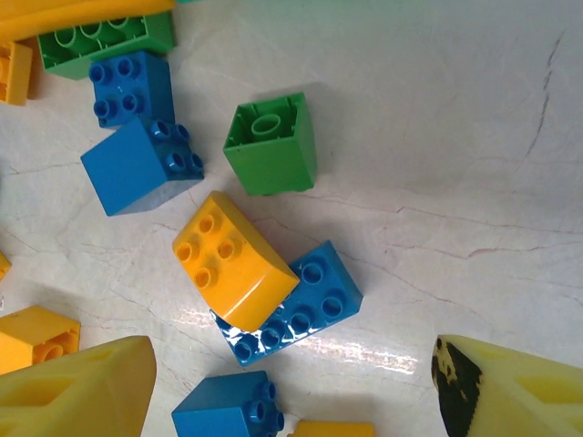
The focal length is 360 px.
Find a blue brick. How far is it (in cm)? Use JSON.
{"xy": [326, 296], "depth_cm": 15.2}
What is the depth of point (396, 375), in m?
0.17
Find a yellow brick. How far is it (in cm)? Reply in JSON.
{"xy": [241, 278], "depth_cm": 14.5}
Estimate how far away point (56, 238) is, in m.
0.22
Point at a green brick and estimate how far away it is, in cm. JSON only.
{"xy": [270, 150], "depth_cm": 14.2}
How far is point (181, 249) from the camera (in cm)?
15.9
